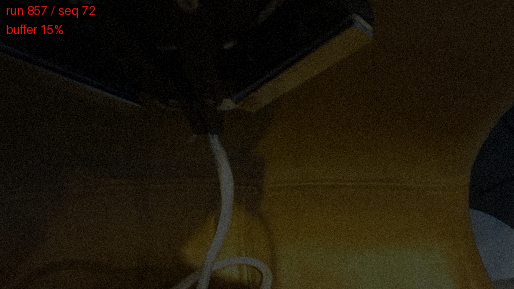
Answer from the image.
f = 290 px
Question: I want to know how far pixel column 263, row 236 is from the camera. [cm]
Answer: 24.6

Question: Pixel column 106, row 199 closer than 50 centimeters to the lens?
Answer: yes

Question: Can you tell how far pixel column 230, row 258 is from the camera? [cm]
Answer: 23.4

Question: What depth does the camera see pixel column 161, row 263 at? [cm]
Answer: 22.1

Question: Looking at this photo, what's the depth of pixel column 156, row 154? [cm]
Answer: 22.0

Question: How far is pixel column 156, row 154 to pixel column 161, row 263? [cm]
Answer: 8.2

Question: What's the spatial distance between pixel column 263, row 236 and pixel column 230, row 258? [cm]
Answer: 3.2

